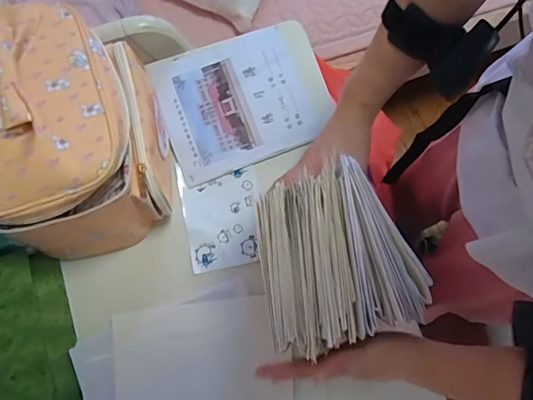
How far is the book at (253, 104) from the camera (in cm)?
60.2
